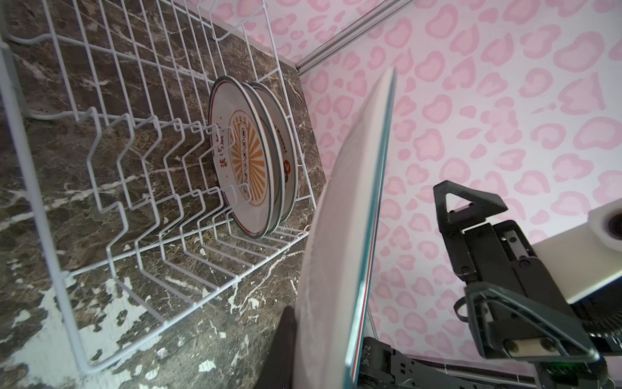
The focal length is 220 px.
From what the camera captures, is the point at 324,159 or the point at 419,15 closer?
the point at 419,15

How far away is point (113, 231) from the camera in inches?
9.86

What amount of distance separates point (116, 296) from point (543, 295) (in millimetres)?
410

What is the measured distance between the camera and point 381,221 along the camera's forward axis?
74.1 cm

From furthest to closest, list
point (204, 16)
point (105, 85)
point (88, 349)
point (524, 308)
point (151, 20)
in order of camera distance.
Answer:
point (204, 16)
point (151, 20)
point (105, 85)
point (88, 349)
point (524, 308)

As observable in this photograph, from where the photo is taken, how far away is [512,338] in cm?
16.6

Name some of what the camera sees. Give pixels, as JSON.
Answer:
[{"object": "plate", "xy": [353, 219]}, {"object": "rack", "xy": [134, 135]}]

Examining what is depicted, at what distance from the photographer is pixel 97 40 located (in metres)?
0.28

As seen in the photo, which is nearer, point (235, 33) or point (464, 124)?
point (235, 33)

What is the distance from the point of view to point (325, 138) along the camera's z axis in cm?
79.3

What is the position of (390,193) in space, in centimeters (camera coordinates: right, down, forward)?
(28.8, -0.2, 71.2)

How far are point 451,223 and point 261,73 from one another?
0.52 meters

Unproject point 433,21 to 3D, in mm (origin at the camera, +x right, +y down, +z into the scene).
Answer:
(350, -431, 581)

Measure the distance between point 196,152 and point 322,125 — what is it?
1.718ft

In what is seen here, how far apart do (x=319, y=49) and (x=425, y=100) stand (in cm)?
36.5

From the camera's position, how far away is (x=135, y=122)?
29.3 cm

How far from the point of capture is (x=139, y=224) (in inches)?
10.71

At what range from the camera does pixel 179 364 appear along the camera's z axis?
0.27 meters
